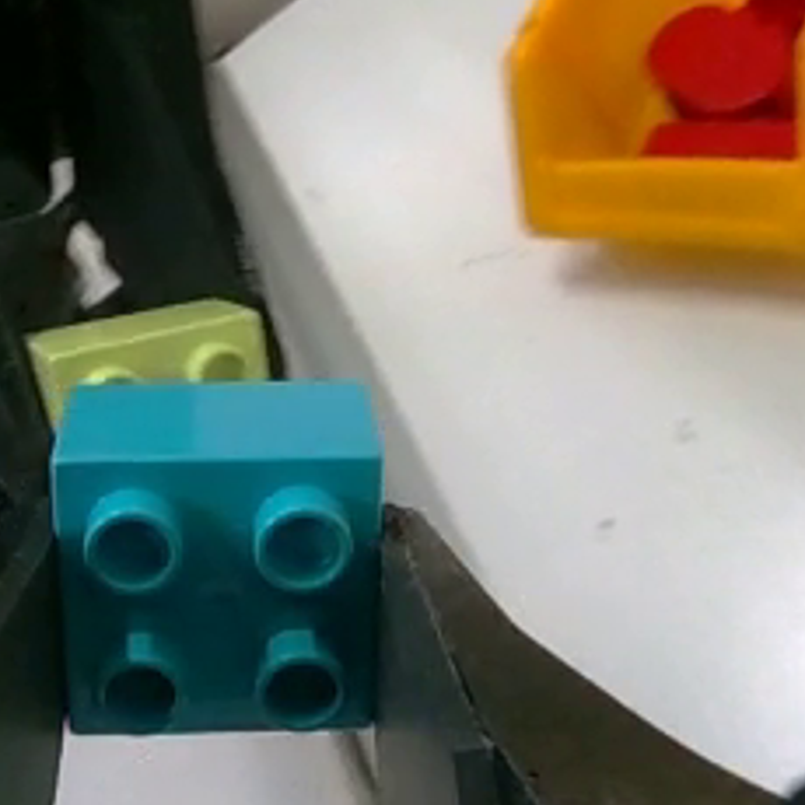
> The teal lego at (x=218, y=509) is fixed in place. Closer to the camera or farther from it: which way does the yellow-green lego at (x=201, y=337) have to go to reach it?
Closer.
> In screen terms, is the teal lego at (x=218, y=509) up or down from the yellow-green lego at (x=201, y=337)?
Down.
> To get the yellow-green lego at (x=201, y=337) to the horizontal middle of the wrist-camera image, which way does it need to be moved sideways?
Right.
